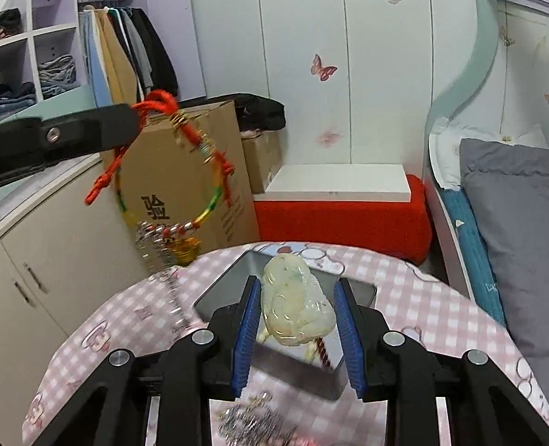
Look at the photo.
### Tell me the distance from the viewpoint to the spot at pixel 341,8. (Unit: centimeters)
About 95.7 cm.

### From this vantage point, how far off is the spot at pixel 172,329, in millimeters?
About 302 mm.

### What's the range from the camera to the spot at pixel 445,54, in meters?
About 0.922 m.

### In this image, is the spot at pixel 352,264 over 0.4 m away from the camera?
No.

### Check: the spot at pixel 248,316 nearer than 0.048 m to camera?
No.

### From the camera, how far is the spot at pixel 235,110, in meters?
About 1.066 m.

